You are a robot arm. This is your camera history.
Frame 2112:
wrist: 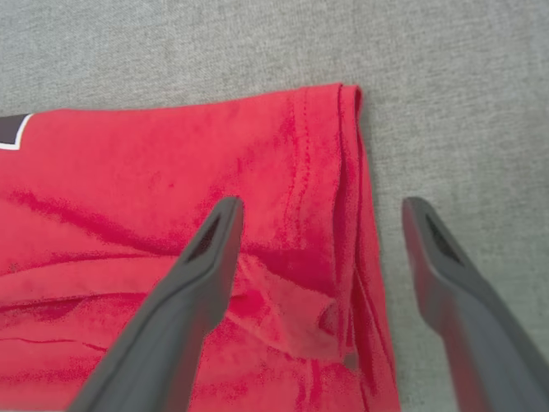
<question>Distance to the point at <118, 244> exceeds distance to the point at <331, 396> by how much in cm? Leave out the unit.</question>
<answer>3</answer>
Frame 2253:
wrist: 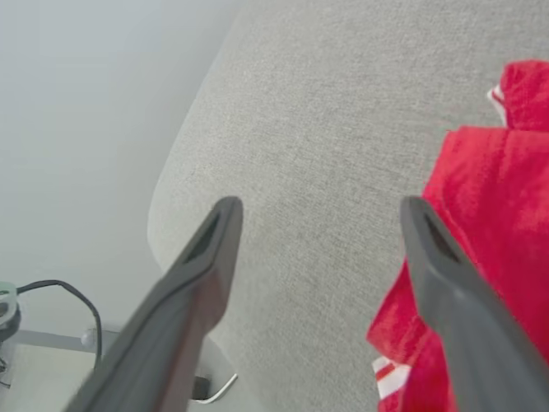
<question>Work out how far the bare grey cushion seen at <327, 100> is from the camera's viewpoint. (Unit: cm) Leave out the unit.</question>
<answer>29</answer>
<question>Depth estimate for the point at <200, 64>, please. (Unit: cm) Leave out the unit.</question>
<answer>100</answer>
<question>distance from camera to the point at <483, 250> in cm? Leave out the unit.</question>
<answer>13</answer>
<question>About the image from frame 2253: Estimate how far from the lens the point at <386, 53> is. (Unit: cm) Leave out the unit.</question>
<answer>26</answer>
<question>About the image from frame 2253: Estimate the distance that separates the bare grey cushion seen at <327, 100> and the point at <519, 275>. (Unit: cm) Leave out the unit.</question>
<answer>20</answer>
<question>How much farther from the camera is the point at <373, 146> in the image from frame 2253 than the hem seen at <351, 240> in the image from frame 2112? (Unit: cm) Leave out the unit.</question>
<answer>10</answer>
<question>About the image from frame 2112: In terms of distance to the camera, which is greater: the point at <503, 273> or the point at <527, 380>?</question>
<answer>point at <503, 273></answer>
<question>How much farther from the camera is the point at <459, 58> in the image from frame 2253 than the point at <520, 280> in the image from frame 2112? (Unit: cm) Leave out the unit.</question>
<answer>8</answer>
